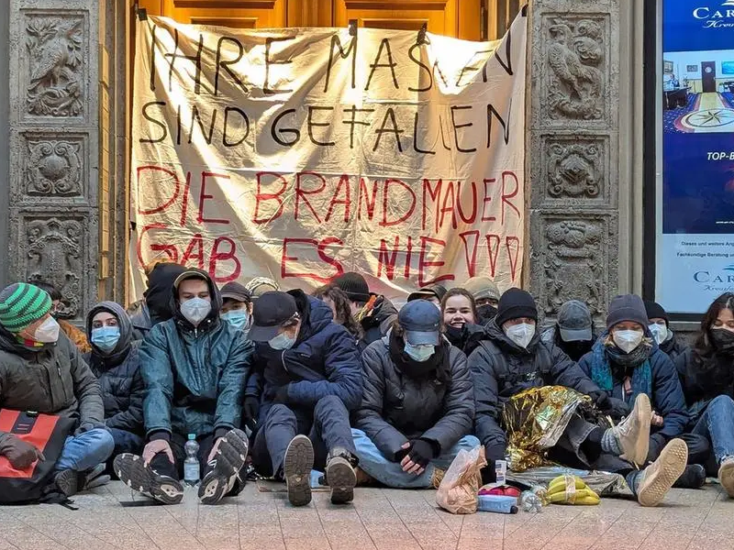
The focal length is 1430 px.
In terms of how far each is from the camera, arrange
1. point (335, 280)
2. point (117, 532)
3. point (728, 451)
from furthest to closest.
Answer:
1. point (335, 280)
2. point (728, 451)
3. point (117, 532)

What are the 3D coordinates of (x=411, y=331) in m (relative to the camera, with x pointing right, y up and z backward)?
(0.26, -0.33, -8.35)

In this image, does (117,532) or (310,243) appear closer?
(117,532)

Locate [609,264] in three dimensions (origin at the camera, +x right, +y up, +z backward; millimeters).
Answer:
(1871, 81, -11115)

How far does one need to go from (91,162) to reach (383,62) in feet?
8.31

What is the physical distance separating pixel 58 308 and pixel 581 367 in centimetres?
370

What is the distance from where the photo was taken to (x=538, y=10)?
11137 mm

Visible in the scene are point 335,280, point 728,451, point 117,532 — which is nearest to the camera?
point 117,532

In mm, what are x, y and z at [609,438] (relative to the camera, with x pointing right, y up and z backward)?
(1413, -955, -8385)

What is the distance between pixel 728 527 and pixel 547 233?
4.05 metres

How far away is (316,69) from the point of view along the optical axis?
11.6 metres

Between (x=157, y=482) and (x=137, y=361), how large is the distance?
137cm

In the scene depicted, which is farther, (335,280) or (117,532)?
(335,280)

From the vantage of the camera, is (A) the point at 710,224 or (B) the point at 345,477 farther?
(A) the point at 710,224

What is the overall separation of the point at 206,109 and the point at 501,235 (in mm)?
2585

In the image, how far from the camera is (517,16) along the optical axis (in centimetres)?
1162

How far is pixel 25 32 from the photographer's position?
10800 mm

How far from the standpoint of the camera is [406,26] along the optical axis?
1255 centimetres

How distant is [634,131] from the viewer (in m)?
11.4

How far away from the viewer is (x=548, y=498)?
320 inches

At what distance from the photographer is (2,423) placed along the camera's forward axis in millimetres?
8040

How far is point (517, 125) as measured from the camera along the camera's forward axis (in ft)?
37.5

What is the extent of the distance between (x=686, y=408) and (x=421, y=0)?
16.2ft
